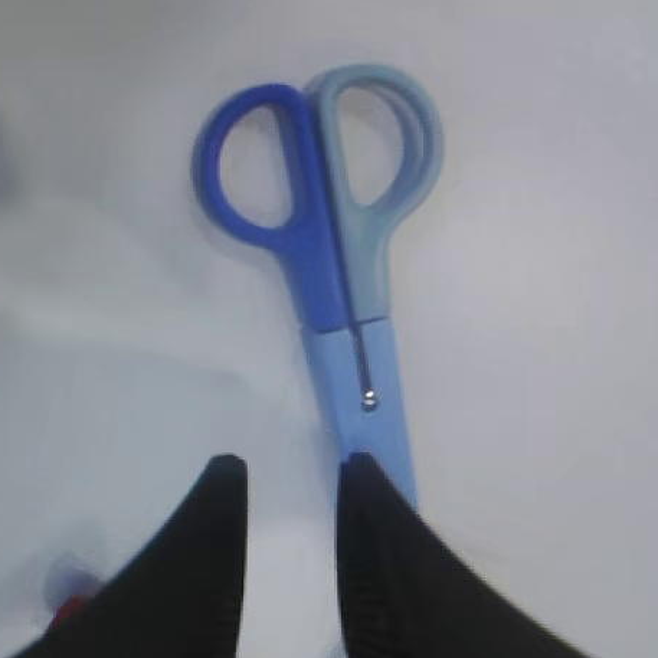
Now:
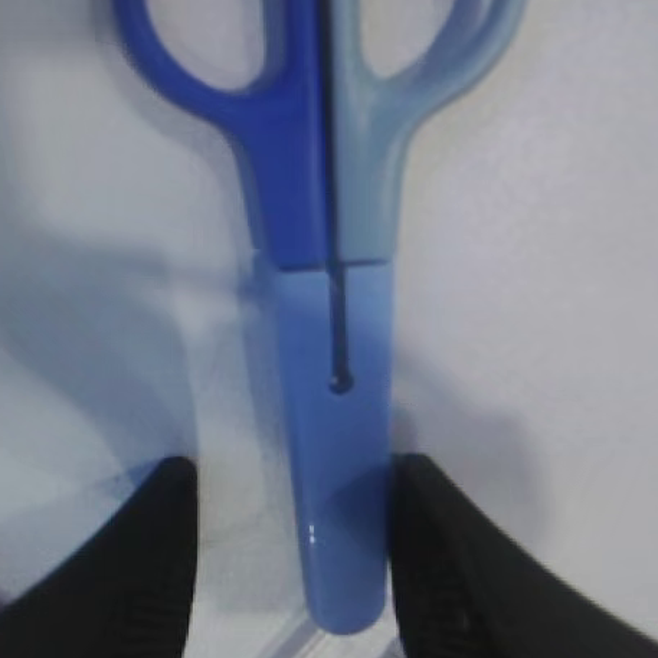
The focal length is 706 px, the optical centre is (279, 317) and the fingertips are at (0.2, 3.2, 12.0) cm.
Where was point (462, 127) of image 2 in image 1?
[420, 232]
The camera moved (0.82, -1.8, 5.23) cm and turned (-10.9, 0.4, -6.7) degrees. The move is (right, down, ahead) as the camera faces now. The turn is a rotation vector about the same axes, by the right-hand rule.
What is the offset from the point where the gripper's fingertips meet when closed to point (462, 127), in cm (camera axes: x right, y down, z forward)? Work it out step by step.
In image 1: (420, 232)
Lens distortion: small
Without the rotation = (420, 232) rotated by (10.9, -0.4, 6.7) degrees = (438, 109)
Shift in x = 438 - 462 = -24 px
Pixels from centre = 438 - 279 = 159 px
Depth = (focal length * move right - pixels from centre * move ahead) / shift = (706 * 0.82 - 159 * 5.23) / (-24) = (578.92 - 831.57) / (-24) = -252.65 / (-24) = 10.5 cm
Right of the camera = (x - centre x) * depth / focal length = (462 - 279) * 10.5 / 706 = 2.7 cm
Down from the camera = (y - centre y) * depth / focal length = (127 - 317) * 10.5 / 706 = -2.8 cm
Offset = (right, down, depth) - fingertips = (2.7, -2.8, 10.5) - (0.2, 3.2, 12.0) = (2.5, -6.0, -1.5) cm
Is that point where the fingertips would close? no
